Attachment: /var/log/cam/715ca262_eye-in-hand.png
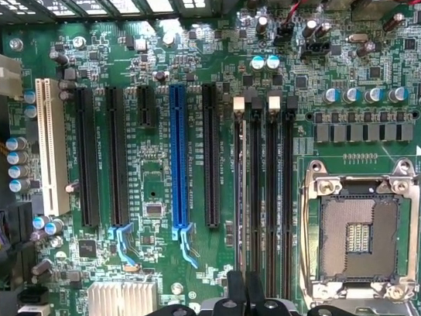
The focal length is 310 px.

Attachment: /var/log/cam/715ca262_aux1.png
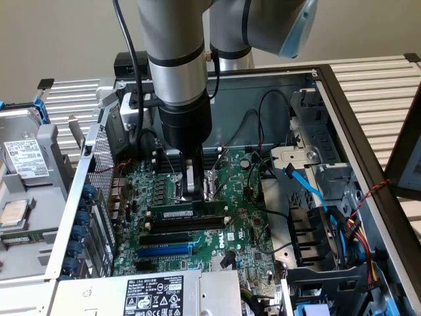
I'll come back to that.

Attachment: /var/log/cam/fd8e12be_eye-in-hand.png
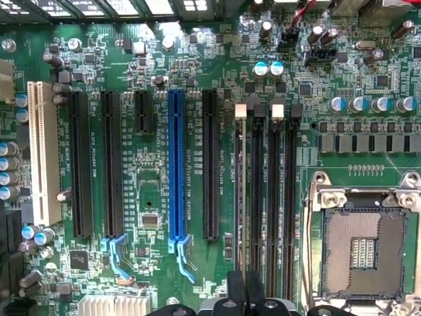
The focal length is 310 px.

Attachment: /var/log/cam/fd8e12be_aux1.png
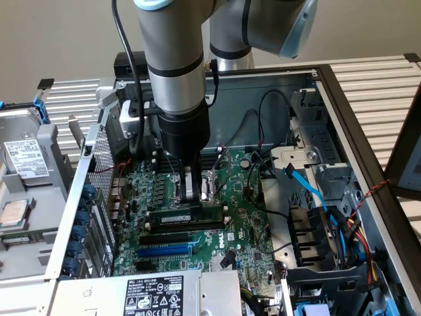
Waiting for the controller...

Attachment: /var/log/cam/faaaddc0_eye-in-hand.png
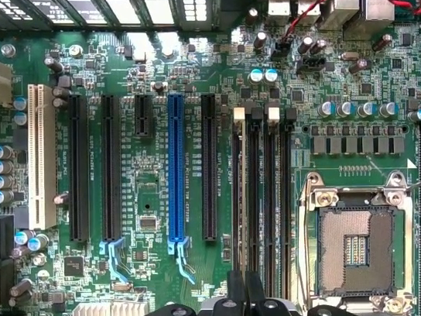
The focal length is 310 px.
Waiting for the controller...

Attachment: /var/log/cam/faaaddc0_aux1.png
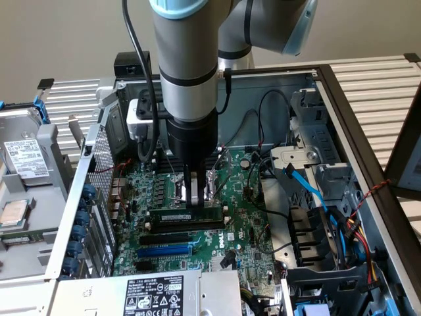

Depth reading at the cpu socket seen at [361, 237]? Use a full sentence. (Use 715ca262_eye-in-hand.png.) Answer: Measured from the camera, the cpu socket seen at [361, 237] is 7.7 inches away.
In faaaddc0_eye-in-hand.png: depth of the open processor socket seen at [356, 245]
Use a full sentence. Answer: Measured from the camera, the open processor socket seen at [356, 245] is 7.6 inches away.
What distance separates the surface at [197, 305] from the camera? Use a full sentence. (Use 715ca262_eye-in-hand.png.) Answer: From where the picture was taken, the surface at [197, 305] is about 8.2 inches away.
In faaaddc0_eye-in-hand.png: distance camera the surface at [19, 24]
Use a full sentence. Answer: The estimated depth of the surface at [19, 24] from the camera is 7.5 inches.
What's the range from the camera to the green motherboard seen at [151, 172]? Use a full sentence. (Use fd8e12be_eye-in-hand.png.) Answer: From the lens, the green motherboard seen at [151, 172] is about 7.6 inches away.
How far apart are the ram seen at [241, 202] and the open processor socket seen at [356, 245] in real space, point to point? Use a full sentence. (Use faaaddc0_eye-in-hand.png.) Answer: The estimated distance from the open processor socket seen at [356, 245] to the ram seen at [241, 202] is 3.2 inches.
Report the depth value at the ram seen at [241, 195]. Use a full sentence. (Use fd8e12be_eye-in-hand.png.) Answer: The distance from the camera to the ram seen at [241, 195] is 7.4 inches.
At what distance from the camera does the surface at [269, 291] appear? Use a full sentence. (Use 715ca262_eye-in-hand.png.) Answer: The surface at [269, 291] lies at roughly 7.9 inches from the camera.
